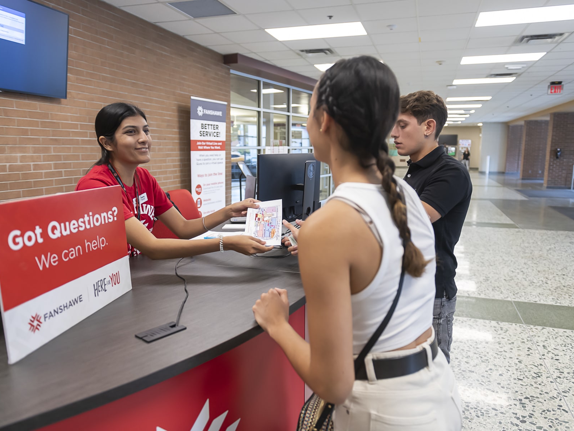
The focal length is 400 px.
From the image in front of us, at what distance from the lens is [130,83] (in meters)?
4.95

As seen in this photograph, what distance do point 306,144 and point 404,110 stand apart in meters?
8.98

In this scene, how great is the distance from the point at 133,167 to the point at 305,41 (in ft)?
15.3

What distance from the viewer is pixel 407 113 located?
6.60 ft

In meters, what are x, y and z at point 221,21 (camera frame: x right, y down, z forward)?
(-0.82, -2.46, 5.01)

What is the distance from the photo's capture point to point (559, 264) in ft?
15.7

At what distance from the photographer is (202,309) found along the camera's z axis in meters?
1.27

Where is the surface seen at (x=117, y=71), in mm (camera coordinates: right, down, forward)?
(-2017, -1715, 4735)

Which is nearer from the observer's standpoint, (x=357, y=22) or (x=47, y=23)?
(x=47, y=23)

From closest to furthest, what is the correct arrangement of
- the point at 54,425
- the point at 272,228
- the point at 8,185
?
1. the point at 54,425
2. the point at 272,228
3. the point at 8,185

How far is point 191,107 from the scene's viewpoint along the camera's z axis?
5793 millimetres

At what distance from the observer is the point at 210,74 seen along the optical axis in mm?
6623

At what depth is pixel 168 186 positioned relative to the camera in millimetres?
5860

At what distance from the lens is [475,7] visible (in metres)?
4.37

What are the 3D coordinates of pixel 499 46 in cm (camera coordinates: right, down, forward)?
(324, -256, 598)

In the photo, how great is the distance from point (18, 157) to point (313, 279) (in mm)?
3921

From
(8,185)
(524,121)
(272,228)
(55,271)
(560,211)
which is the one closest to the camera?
(55,271)

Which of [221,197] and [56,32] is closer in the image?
[56,32]

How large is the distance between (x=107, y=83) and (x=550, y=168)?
1496cm

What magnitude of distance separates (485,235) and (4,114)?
651 cm

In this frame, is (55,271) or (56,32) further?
(56,32)

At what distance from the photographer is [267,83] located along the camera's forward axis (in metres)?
8.51

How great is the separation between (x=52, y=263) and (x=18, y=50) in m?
3.35
